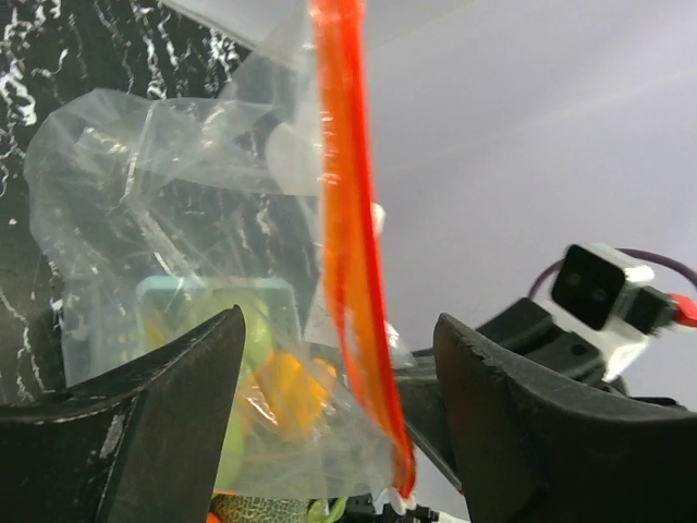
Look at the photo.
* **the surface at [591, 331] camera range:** 245 millimeters
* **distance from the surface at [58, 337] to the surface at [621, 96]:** 810 millimeters
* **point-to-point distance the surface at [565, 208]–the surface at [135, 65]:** 661 millimeters
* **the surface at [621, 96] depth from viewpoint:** 662 millimeters
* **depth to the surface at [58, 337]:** 346 millimeters
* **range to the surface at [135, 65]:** 477 millimeters
